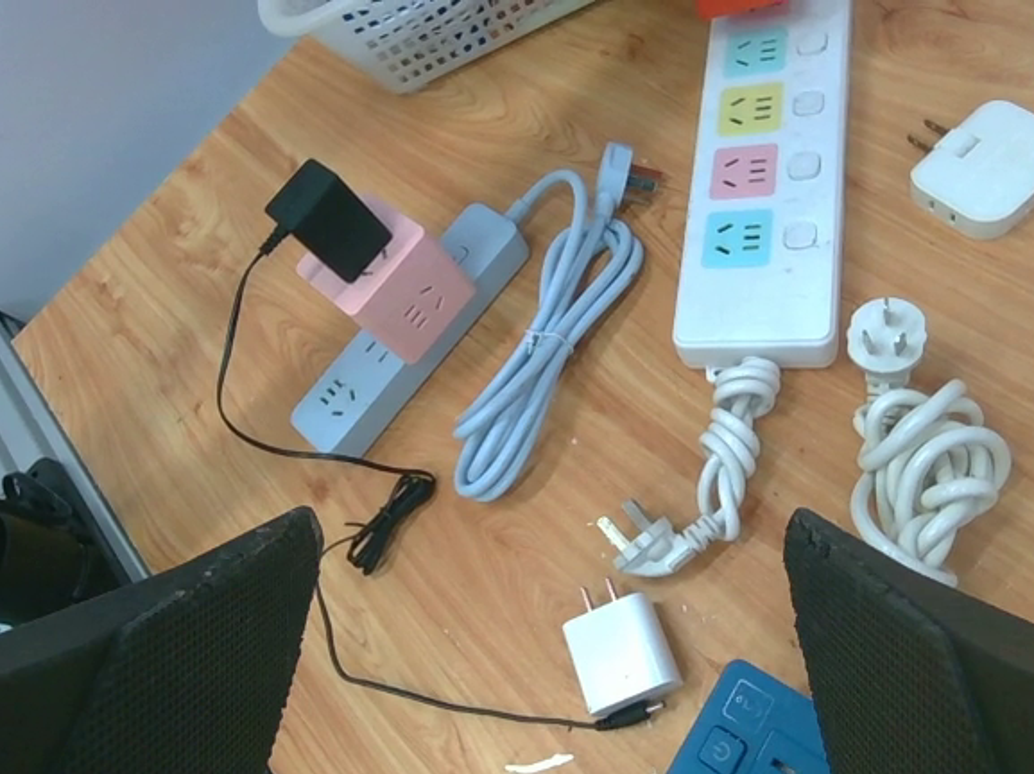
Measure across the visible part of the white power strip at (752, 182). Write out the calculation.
True size: about 7.9 cm
Endpoints: (690, 180), (842, 186)
Size in the image = sqrt((842 - 690)^2 + (186 - 180)^2) = 152 px
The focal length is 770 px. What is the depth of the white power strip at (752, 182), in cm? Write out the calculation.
Distance = focal length * true size / size in the image = 770 * 7.9 / 152 = 40.0 cm
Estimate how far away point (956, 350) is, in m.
0.366
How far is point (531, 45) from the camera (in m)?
0.545
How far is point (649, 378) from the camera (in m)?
0.415
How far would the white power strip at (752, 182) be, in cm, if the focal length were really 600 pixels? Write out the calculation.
Distance = focal length * true size / size in the image = 600 * 7.9 / 152 = 31.2 cm
